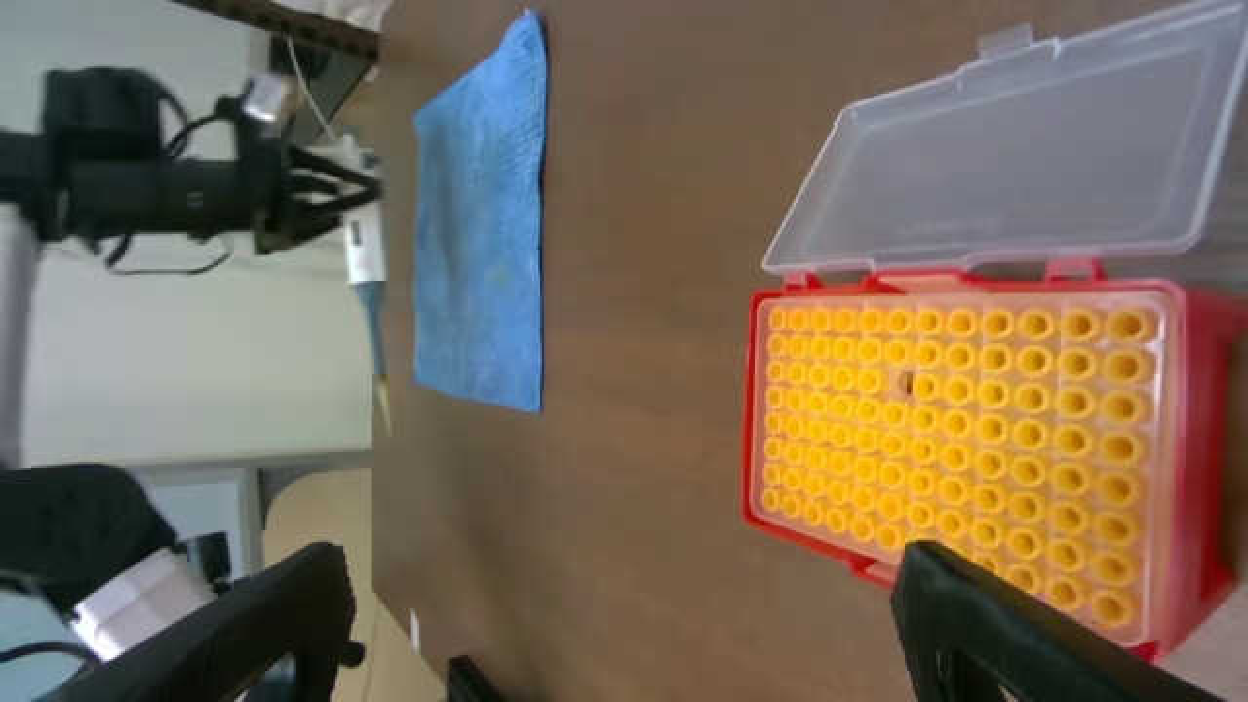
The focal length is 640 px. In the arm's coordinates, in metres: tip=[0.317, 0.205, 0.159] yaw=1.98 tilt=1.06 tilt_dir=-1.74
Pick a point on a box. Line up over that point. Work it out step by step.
Box: pixel (975, 459)
Going straight down, the gripper lands at: (992, 481)
Gap right in the image ~ -0.004 m
Gap up in the image ~ 0.005 m
Image right, in the arm's axes = (cos(yaw), sin(yaw)) = (cos(1.98), sin(1.98)) = (-0.398, 0.917)
Image up, in the arm's axes = (-sin(yaw), cos(yaw)) = (-0.917, -0.398)
Move = gap right * image right + gap up * image up = -0.004 * (-0.398, 0.917) + 0.005 * (-0.917, -0.398) = (-0.003, -0.006) m
Target = tip + move = (0.317, 0.205) + (-0.003, -0.006) = (0.314, 0.199) m
Distance to move = sqrt((-0.003)**2 + (-0.006)**2) = 0.007 m
Lined up before moving (within 0.02 m)? 0.007 < 0.02, so yes
